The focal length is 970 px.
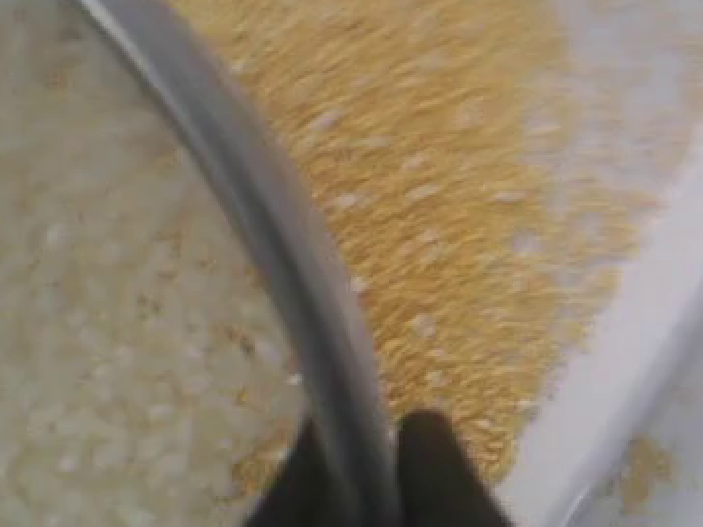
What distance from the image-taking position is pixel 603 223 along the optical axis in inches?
8.61

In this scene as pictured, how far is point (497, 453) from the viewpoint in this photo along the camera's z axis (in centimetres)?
22.2

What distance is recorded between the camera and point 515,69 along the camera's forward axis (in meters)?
0.222

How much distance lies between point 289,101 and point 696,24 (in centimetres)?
9.3

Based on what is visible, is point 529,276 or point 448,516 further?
point 529,276

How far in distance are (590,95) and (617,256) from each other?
37 mm

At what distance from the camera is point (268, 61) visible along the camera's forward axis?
227mm

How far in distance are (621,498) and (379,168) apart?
96 millimetres

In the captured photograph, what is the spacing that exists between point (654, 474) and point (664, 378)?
2.3 cm

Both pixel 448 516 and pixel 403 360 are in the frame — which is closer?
pixel 448 516

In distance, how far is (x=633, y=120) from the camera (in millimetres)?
218

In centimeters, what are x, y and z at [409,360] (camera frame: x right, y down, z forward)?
(1.3, 2.2, 22.3)

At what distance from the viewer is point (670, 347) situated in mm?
224

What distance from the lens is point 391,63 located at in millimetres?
225

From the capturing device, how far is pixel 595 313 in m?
0.220

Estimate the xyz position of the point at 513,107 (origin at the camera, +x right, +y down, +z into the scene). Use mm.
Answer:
(37, -36, 222)

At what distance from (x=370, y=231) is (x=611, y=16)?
73mm

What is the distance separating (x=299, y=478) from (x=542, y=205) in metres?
0.128

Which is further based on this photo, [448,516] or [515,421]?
[515,421]

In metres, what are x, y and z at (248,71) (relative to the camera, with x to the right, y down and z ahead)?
(-0.024, -0.045, 0.228)

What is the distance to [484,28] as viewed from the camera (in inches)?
8.77
